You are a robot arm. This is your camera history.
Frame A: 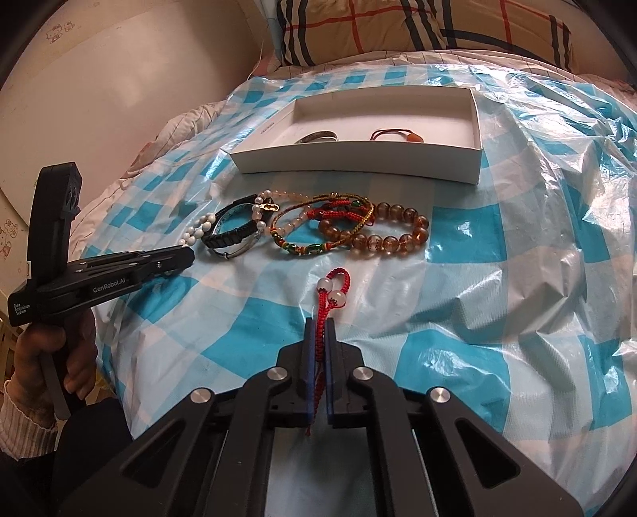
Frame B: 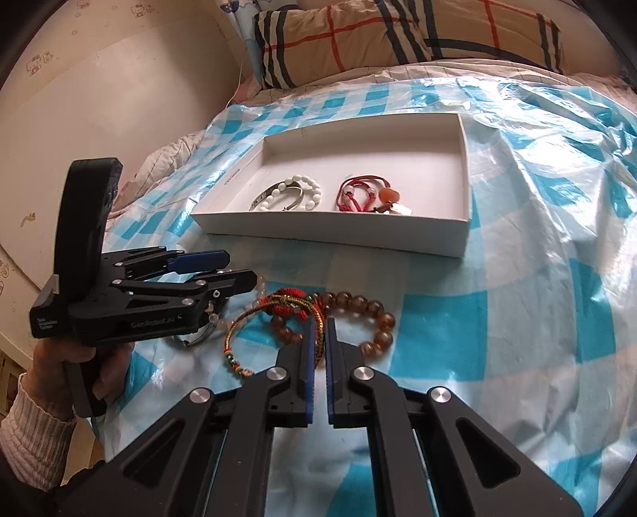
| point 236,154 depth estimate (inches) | 16.6 |
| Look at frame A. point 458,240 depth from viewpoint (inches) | 5.6 |
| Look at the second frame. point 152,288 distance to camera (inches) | 4.5 |
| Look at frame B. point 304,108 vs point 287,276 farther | point 304,108 |
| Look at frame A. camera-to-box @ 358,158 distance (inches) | 8.1 |
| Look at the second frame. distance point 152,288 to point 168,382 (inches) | 3.5 |
